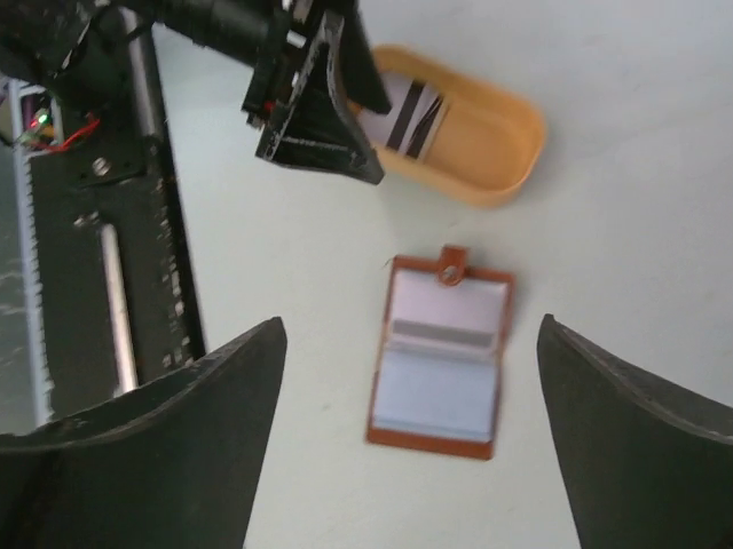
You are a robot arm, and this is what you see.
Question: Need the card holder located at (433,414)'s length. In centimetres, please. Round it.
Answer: 17 cm

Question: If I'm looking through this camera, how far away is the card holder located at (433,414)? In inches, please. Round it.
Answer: 16 in

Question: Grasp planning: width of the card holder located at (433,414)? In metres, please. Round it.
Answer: 0.10 m

